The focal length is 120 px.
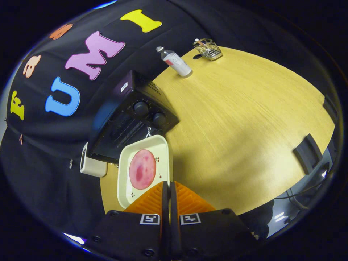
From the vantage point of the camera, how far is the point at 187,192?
0.109 m

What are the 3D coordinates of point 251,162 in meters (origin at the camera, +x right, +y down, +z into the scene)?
(0.166, 0.074, 0.204)

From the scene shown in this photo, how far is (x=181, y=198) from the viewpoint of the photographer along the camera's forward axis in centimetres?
9.7

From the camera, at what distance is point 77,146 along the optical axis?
0.819 meters

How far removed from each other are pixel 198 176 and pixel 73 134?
3.418 feet

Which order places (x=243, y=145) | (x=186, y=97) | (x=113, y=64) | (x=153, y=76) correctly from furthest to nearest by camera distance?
(x=153, y=76)
(x=113, y=64)
(x=186, y=97)
(x=243, y=145)

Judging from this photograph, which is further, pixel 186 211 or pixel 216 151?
pixel 216 151

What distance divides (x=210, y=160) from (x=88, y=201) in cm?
98.4

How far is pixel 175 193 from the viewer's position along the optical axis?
10.6 cm

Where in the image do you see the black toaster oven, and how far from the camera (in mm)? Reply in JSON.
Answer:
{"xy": [130, 115], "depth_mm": 287}

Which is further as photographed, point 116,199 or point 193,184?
point 116,199

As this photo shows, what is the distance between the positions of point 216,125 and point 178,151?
13.9cm

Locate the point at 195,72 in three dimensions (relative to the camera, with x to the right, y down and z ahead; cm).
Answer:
(9.4, -28.8, 45.1)

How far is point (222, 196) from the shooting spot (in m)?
0.209

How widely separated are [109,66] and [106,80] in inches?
4.81

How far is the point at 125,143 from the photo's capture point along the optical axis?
14.34 inches

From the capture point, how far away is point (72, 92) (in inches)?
22.27

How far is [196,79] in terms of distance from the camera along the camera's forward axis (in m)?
0.426

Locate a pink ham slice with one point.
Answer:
[142,169]
